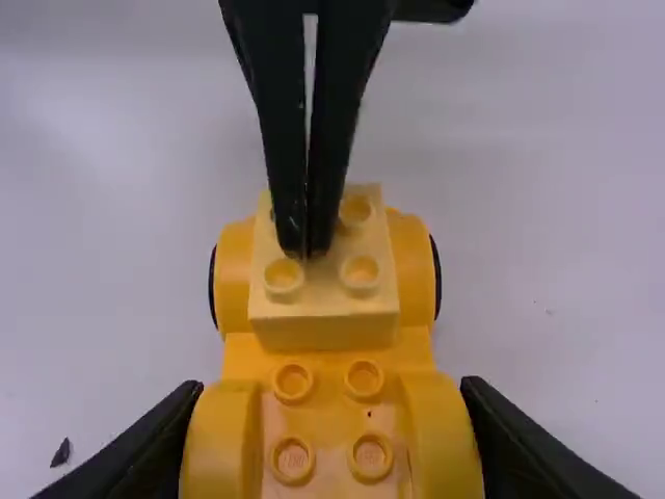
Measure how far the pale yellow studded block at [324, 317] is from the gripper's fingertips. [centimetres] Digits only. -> 2.3
